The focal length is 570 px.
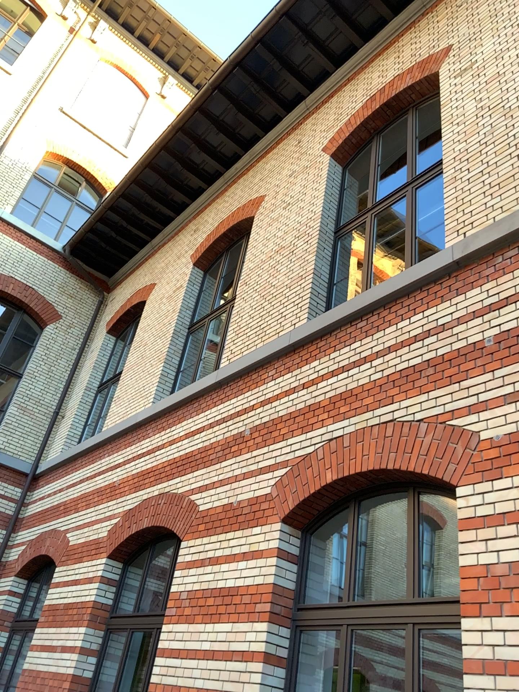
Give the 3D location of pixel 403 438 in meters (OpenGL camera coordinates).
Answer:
(1.08, -0.74, -4.30)

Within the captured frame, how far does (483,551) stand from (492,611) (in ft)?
1.08

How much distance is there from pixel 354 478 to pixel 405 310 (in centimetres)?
149

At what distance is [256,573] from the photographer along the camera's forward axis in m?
4.83

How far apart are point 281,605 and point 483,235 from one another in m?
3.31

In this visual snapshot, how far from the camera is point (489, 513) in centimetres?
341

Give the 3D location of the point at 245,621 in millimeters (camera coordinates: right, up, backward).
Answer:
(-105, -2367, -4809)

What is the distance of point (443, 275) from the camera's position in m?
4.83

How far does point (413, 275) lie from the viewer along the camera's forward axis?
4945 mm

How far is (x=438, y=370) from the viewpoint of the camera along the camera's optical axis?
14.3 ft

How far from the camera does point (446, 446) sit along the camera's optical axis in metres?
3.95

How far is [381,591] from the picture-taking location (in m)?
4.22

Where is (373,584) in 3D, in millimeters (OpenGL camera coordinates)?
(858, -1836, -4305)

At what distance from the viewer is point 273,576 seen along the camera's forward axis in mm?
4637

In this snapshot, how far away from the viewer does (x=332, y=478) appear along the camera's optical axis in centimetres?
466
